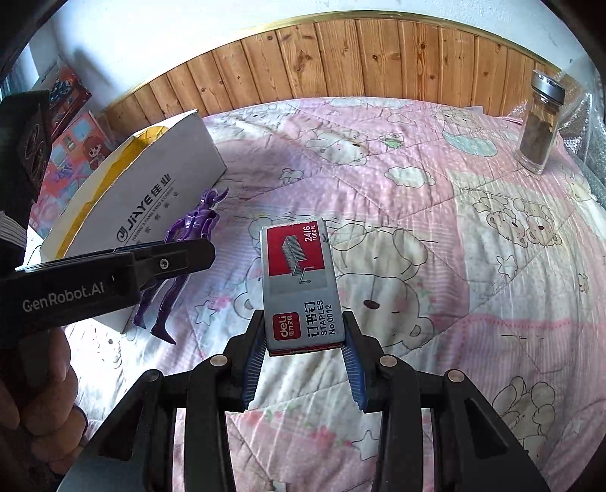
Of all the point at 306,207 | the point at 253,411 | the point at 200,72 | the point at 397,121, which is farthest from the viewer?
the point at 200,72

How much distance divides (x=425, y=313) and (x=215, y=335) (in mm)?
180

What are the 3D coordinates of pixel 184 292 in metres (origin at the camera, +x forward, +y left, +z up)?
(0.225, 0.125, -0.037)

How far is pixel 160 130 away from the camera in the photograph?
11.79 inches

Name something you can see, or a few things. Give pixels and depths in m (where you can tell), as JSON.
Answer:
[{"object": "wood panelling", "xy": [340, 56]}, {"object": "pink quilt", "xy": [435, 235], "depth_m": 0.202}, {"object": "glass jar", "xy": [539, 124]}]

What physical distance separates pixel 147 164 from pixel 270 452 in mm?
306

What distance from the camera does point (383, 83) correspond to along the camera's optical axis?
390mm

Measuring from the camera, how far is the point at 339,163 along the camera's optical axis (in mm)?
292

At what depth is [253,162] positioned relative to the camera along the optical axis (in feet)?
1.095

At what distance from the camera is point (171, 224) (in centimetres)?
26.6

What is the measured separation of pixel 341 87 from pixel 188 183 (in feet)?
1.334

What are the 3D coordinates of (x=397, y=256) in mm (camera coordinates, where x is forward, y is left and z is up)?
(198, -86, 1)

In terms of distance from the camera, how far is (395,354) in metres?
0.153

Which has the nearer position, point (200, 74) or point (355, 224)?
point (355, 224)

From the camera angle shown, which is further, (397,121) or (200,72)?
(200,72)

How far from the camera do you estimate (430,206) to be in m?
0.223

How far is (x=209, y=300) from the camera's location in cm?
21.3

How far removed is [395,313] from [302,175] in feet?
0.681
